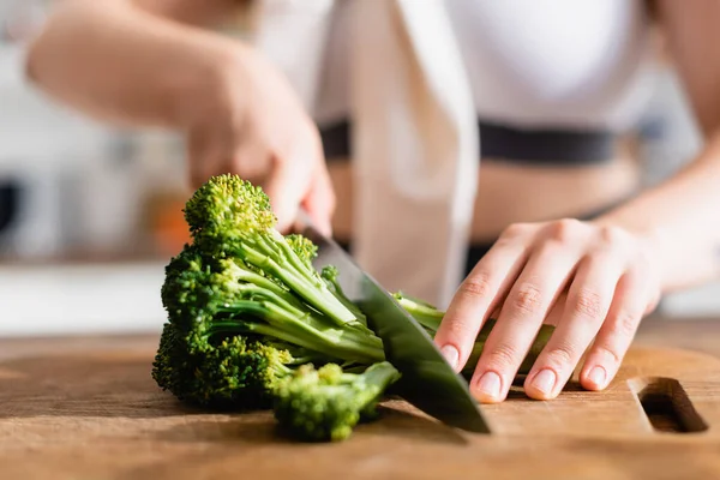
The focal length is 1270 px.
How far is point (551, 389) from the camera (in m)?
0.74
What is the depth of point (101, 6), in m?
1.03
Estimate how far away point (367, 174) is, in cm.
107.5
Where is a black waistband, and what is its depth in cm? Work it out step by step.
Pixel: (508, 144)
Opposite edges: (323, 139), (613, 147)
Size in pixels = sqrt((613 - 323)^2 + (147 - 139)^2) = 290 px
True size: about 24.2 cm
Distance from the camera = focal length * true size / size in pixels = 1270 * 24.2 / 290 = 106.0 cm
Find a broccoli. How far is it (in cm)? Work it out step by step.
Pixel: (268, 322)
Opposite edges: (186, 221), (369, 418)
Size in pixels = sqrt((369 - 186)^2 + (418 - 221)^2) = 269 px
True size: about 15.9 cm
Distance from the camera = focal length * true size / size in pixels = 1270 * 15.9 / 269 = 75.1 cm
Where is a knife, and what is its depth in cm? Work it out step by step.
Pixel: (403, 343)
Opposite edges: (305, 221), (475, 432)
Size in pixels = sqrt((475 - 305)^2 + (432 - 221)^2) = 271 px
True size: about 15.7 cm
Distance from the camera = focal length * true size / size in pixels = 1270 * 15.7 / 271 = 73.6 cm
